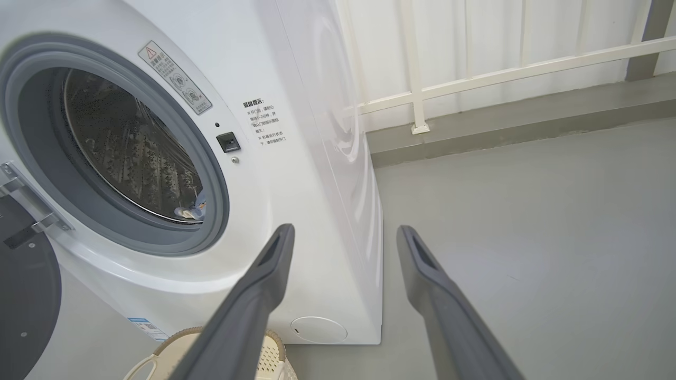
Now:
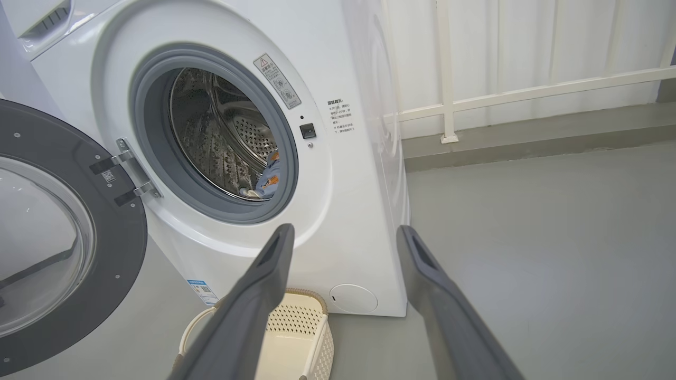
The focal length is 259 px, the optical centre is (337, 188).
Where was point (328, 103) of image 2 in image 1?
[245, 106]
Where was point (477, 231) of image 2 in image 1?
[454, 231]
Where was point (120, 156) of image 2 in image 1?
[6, 185]
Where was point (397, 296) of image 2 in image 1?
[366, 325]
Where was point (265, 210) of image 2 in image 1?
[198, 239]
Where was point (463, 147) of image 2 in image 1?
[435, 137]
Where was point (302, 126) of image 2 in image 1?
[220, 137]
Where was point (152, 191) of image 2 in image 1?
[59, 224]
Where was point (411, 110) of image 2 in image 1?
[378, 100]
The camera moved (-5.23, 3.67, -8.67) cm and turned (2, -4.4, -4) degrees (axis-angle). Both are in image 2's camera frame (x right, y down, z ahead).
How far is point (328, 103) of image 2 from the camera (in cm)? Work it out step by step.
In image 1: (245, 106)
Lens distortion: small
Without the rotation = (245, 106) rotated by (-2, 4.4, 4) degrees = (273, 112)
Disparity in x = 273 - 328 = -55 px
Pixels from centre = 273 - 337 = -64 px
Depth = (focal length * move right - pixels from centre * move ahead) / disparity = (259 * (-5.23) - (-64) * (-8.67)) / (-55) = (-1354.57 - 554.88) / (-55) = -1909.45 / (-55) = 34.7 cm
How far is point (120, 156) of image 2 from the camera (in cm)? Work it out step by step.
In image 1: (6, 185)
Lens distortion: too large to triangulate
Depth ~ 47.6 cm
